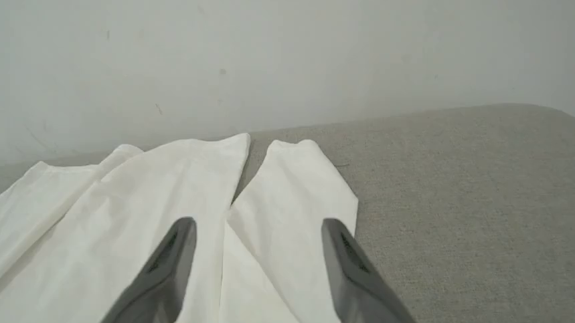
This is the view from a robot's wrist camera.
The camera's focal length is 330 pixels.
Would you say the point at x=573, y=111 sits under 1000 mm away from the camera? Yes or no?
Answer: yes
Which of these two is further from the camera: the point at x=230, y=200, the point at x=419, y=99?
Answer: The point at x=419, y=99, by depth.
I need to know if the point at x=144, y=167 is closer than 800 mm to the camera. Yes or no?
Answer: yes
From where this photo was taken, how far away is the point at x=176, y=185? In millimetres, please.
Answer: Depth: 351 mm.
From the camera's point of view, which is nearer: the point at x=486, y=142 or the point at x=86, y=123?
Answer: The nearer one is the point at x=486, y=142.
